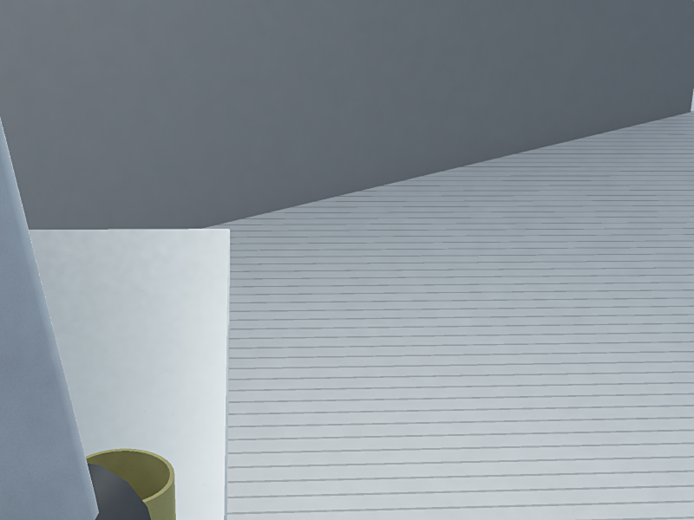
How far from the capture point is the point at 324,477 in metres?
2.479

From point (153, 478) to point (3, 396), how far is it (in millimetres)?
302

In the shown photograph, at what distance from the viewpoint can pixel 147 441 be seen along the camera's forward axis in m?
1.012

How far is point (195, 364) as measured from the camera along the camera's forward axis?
3.766ft

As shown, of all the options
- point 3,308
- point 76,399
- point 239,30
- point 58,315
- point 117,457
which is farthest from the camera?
point 239,30

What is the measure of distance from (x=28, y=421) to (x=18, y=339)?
4.0 cm

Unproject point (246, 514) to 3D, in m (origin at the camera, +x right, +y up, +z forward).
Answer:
(-0.194, -0.492, 2.349)

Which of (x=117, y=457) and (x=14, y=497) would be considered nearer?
(x=14, y=497)

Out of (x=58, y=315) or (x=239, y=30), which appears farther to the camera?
(x=239, y=30)

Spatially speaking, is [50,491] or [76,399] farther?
[76,399]

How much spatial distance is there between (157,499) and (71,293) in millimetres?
557

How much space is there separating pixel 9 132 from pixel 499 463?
164.9 centimetres

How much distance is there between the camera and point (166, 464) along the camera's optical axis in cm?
81.7

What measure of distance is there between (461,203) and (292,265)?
0.818 meters

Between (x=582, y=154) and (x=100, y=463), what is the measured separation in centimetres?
407.3

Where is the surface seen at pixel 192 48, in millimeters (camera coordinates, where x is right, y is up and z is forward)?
(-460, 630, 3610)

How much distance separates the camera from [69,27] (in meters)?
3.335

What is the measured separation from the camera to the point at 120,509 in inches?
24.04

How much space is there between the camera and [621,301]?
3.376 meters

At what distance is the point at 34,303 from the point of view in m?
0.551

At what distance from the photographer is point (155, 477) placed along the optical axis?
0.832 m

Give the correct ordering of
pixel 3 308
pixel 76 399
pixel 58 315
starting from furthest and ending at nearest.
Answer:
pixel 58 315, pixel 76 399, pixel 3 308

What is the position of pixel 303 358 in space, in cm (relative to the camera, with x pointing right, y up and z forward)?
(-10.8, -24.2, 299.0)
